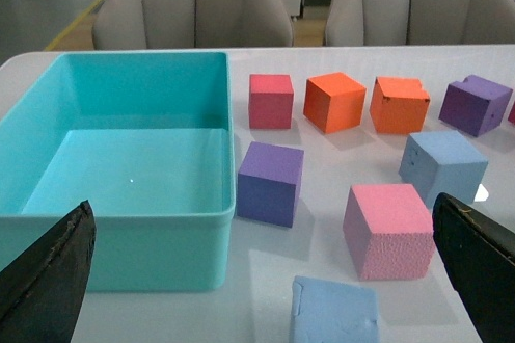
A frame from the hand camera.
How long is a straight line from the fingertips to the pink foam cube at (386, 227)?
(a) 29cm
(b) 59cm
(a)
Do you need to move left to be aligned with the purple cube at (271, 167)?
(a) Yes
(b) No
(b)
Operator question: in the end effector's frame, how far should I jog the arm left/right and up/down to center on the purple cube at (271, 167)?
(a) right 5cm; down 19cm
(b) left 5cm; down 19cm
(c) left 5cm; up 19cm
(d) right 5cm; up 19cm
(a)
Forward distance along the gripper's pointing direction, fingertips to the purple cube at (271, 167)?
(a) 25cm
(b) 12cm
(a)
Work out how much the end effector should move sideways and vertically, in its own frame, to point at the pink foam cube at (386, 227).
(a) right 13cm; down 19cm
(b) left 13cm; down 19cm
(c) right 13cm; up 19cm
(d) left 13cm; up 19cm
(a)
